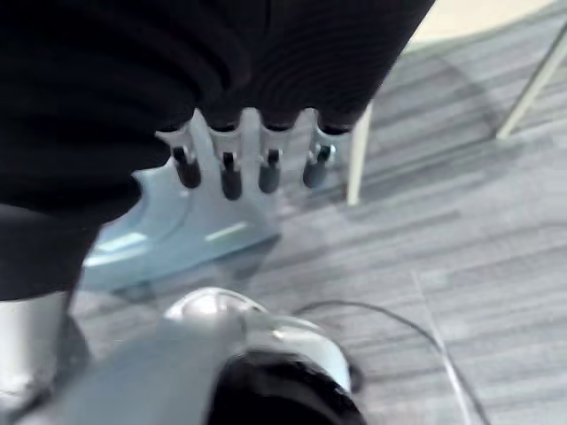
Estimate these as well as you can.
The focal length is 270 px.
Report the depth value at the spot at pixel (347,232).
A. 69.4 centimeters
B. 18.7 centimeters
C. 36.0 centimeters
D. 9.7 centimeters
A.
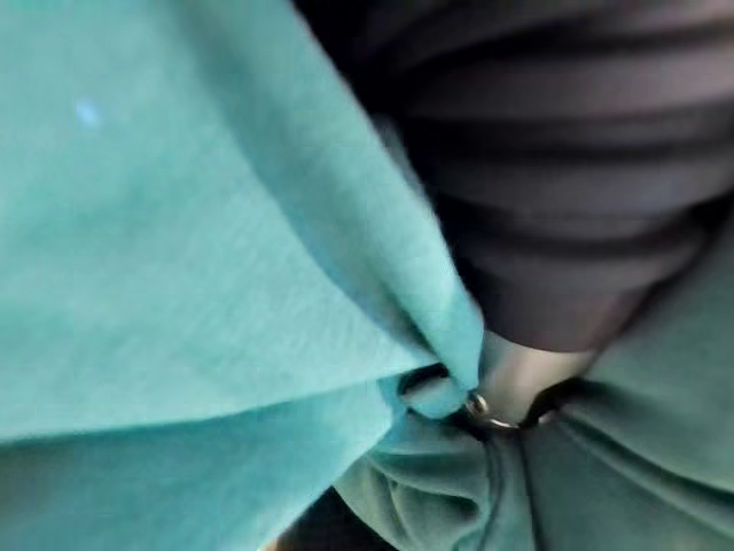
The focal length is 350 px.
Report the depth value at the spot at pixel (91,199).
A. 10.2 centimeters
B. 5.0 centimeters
B.
